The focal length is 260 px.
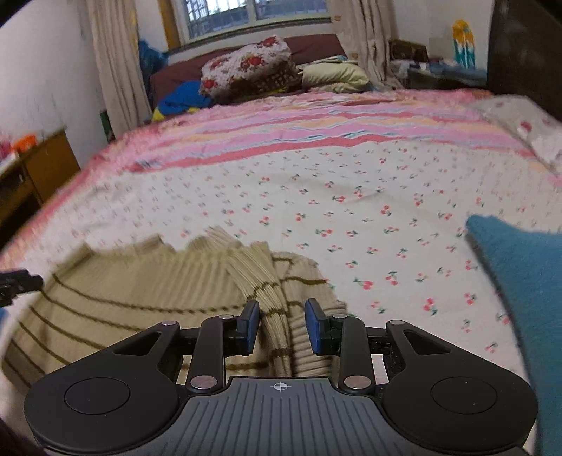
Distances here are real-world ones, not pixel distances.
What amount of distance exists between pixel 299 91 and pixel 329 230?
5.028 ft

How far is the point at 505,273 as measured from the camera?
17.6 centimetres

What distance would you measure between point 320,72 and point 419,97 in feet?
2.379

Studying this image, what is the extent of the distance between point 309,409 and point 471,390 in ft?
0.132

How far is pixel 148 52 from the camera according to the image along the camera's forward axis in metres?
1.628

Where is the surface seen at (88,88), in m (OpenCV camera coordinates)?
(-1.751, -1.398, 1.570)

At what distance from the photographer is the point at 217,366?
0.203 feet

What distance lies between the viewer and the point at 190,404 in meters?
0.047

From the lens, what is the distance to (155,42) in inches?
64.44

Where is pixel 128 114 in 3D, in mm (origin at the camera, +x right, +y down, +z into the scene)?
(-1319, -1101, 1777)

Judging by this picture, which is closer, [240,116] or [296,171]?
[296,171]

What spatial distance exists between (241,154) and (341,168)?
231 millimetres

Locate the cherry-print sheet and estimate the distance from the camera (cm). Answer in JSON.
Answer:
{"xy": [351, 218], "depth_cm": 32.2}

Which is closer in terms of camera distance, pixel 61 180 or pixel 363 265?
pixel 363 265

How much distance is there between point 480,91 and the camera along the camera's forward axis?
0.813 meters

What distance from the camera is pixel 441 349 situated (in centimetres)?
6.4

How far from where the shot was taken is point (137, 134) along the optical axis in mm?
1006

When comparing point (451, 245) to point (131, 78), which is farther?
point (131, 78)
